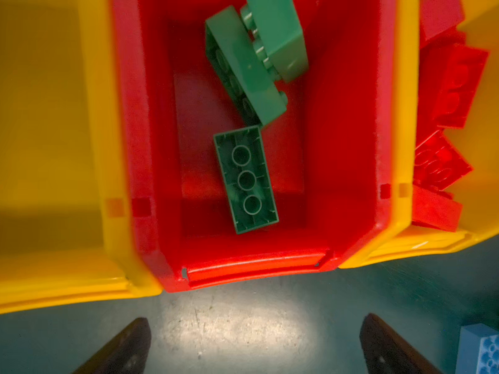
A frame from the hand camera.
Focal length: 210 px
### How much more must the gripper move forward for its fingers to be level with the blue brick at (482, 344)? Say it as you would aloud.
Seven centimetres.

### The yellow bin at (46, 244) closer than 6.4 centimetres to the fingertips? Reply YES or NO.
NO.

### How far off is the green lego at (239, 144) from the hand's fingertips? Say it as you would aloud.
Ten centimetres.

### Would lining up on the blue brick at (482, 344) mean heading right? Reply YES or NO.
YES.

